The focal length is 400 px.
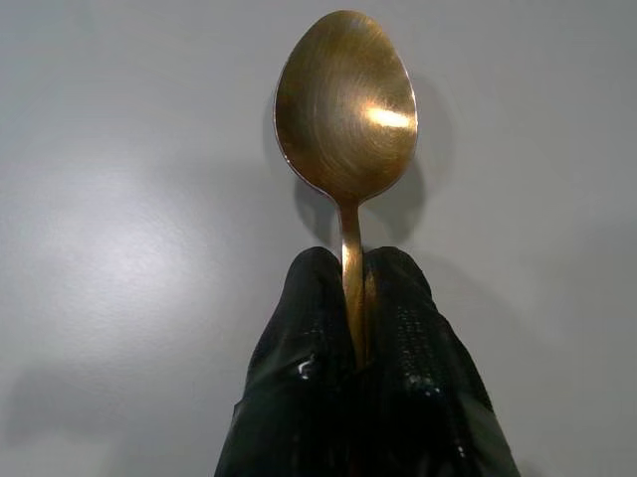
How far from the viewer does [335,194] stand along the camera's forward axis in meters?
0.113

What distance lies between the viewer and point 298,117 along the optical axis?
0.374 feet

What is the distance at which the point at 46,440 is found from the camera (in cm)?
10.1

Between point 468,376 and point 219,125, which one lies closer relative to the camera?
point 468,376

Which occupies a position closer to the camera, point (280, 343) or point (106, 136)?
point (280, 343)

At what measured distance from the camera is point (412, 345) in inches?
2.49

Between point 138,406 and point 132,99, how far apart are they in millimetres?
96

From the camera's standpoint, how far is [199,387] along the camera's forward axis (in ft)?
0.351

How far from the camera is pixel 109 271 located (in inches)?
4.49

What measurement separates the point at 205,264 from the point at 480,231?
87 mm

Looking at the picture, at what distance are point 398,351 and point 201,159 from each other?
92 millimetres

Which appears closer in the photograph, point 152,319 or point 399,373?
point 399,373

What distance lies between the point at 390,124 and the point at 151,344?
91 mm

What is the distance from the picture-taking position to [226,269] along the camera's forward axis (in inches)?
4.62

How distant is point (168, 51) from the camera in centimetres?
14.2

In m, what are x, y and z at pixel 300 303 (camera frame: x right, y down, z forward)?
(-0.003, 0.013, 0.074)

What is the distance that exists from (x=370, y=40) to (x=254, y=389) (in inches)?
3.99

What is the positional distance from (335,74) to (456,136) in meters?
0.052

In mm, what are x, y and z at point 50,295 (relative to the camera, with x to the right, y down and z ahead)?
(-74, 17, 111)

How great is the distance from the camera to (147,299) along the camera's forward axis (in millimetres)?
113

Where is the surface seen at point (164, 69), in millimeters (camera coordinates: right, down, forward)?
(-54, -57, 139)
